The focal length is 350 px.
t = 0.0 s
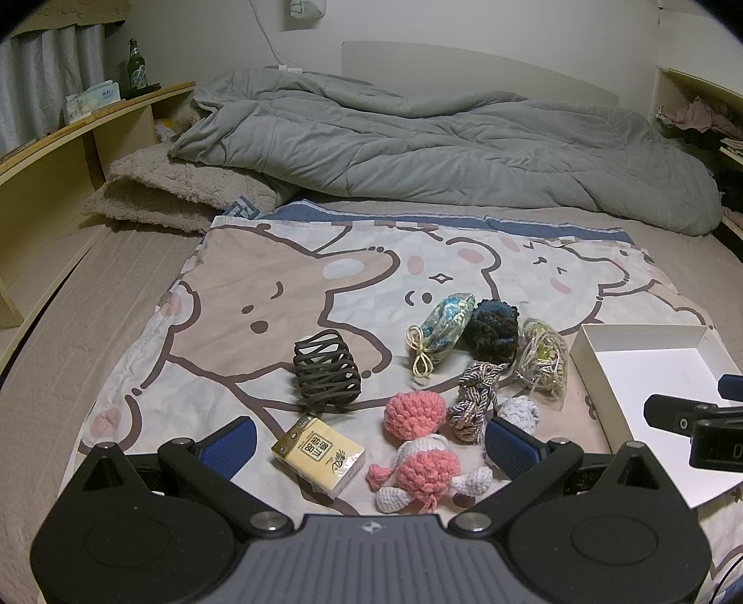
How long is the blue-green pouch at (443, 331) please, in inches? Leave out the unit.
3.8
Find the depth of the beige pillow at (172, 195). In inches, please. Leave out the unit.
24.8
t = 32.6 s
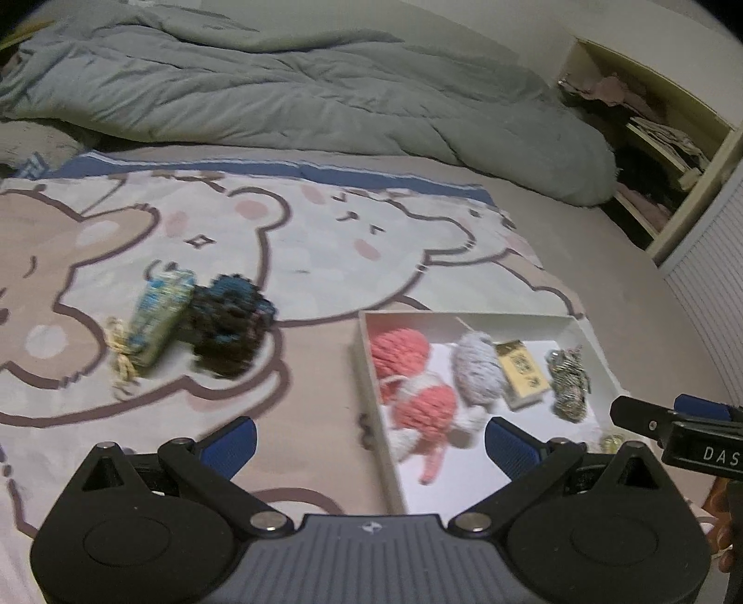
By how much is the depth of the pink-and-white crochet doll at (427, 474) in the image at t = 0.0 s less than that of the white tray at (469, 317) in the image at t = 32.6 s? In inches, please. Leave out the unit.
4.0
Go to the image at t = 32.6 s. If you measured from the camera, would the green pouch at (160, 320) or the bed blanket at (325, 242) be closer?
green pouch
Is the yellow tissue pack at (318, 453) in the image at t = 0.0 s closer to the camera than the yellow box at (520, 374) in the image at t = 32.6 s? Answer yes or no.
yes
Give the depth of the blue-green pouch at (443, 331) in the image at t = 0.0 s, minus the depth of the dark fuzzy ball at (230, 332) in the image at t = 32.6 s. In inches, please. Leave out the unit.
4.0
